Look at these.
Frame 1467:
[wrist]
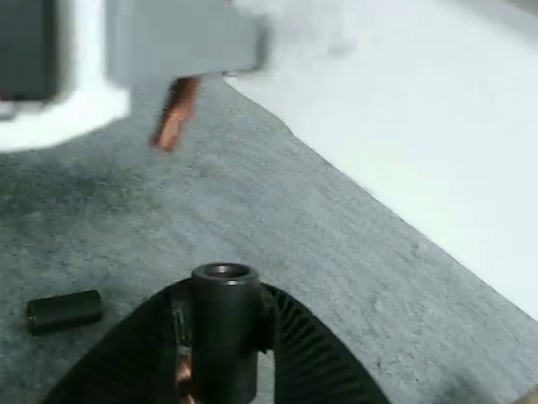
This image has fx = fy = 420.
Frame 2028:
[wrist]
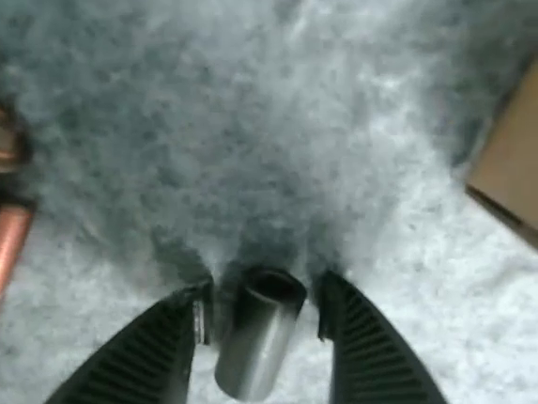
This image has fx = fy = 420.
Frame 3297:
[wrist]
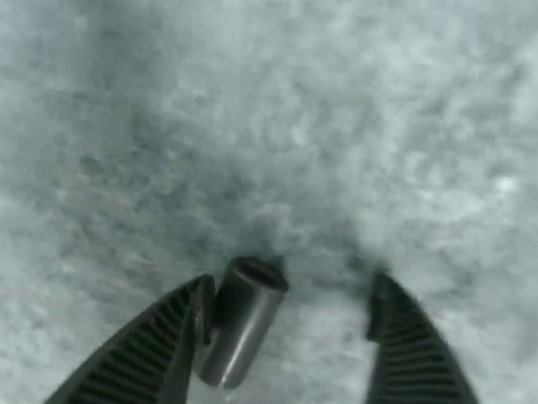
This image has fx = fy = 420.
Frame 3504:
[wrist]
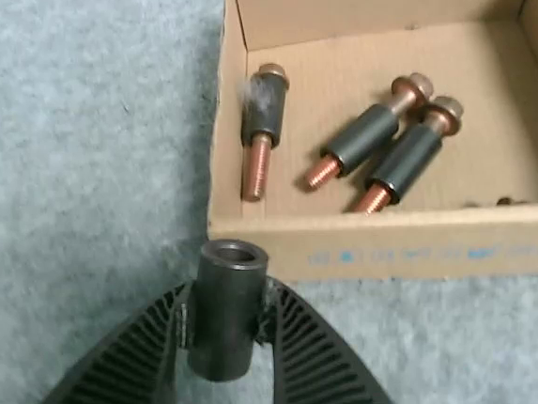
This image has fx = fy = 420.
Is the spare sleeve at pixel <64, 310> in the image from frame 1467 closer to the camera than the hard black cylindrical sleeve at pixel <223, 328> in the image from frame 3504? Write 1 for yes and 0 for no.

0

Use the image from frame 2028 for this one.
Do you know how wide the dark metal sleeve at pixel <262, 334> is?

Around 0.015 metres.

